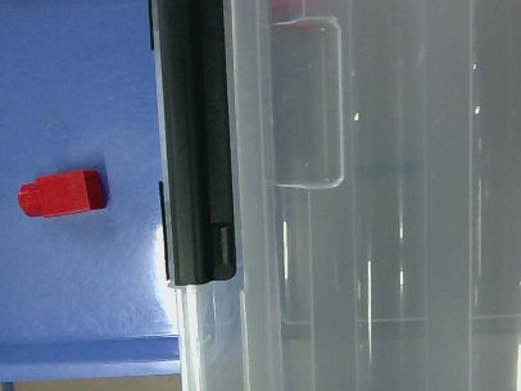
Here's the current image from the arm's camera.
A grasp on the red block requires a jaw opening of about 3.1 cm.
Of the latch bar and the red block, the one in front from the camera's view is the latch bar.
